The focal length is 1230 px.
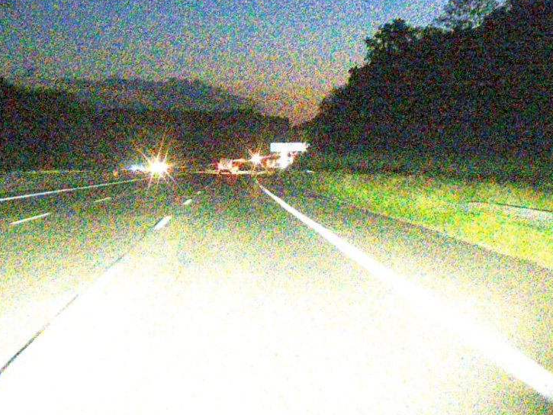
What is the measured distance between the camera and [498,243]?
23.8m

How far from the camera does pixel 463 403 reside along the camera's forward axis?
8079mm

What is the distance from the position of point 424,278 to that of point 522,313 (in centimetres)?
411

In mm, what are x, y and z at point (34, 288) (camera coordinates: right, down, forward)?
(-2901, 924, 14760)

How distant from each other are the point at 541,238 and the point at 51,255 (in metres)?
7.97

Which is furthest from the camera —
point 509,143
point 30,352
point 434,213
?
point 509,143

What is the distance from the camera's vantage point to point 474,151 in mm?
47678

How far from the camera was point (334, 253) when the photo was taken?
71.5 ft

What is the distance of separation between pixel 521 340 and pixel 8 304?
5.43 metres

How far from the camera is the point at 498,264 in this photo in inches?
779

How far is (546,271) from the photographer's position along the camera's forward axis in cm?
1892

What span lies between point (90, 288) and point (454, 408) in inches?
303

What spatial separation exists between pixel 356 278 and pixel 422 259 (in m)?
3.90

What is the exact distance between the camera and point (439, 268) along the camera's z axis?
62.3 ft

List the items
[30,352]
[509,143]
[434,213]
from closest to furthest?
[30,352] < [434,213] < [509,143]

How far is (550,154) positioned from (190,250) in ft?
58.8

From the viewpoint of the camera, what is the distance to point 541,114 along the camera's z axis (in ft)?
122

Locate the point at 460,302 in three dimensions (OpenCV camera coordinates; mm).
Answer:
(2110, 1034, 14219)

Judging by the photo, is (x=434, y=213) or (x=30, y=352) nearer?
(x=30, y=352)

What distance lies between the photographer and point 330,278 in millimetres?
17102

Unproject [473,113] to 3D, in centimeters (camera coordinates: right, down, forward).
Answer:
(796, -364, 4995)
